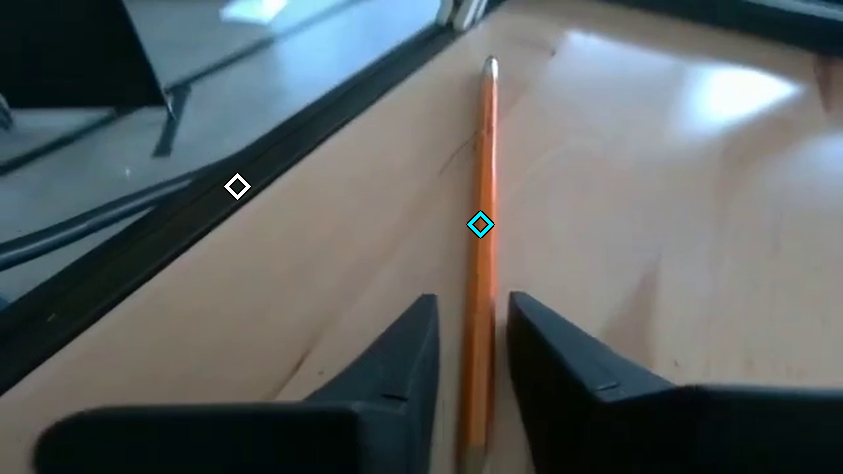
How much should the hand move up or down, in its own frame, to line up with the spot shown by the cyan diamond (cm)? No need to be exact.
up 2
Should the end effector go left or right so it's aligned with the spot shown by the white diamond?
left
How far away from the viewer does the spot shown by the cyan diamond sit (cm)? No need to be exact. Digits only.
10
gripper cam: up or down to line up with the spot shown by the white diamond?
up
